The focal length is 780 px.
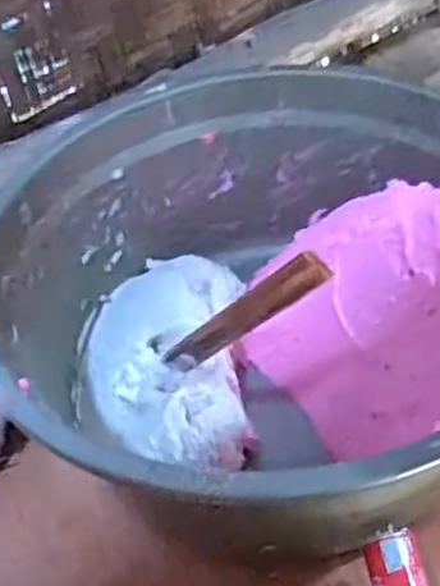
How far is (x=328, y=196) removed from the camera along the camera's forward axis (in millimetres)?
735

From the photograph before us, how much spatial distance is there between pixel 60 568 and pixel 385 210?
0.37m

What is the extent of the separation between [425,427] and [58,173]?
35.2 cm

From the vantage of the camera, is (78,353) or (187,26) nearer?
(78,353)

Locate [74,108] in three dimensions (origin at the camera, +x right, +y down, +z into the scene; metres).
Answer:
(-0.181, -0.228, 1.035)

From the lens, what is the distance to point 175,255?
0.74 meters

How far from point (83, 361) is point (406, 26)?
35.89 inches

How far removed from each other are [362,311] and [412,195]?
0.11 m

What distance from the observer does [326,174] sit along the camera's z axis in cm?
72.3

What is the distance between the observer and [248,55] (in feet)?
3.55

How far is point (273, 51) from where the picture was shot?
1095 millimetres

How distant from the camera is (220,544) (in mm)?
561

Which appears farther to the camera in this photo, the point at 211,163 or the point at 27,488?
the point at 211,163

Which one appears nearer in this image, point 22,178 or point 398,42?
point 22,178

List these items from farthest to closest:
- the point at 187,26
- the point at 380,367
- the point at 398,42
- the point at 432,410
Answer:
the point at 398,42 → the point at 187,26 → the point at 380,367 → the point at 432,410

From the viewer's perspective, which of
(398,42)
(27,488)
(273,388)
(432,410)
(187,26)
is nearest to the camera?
(432,410)

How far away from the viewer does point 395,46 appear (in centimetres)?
129.6

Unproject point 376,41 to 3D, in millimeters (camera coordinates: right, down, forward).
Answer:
(250, -394, 1297)

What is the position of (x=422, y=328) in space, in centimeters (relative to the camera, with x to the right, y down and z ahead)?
(13.7, 2.4, 52.5)

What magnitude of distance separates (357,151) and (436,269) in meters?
0.19

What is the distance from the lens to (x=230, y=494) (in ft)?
1.31

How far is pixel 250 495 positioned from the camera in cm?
40.4

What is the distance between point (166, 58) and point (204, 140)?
0.42 metres
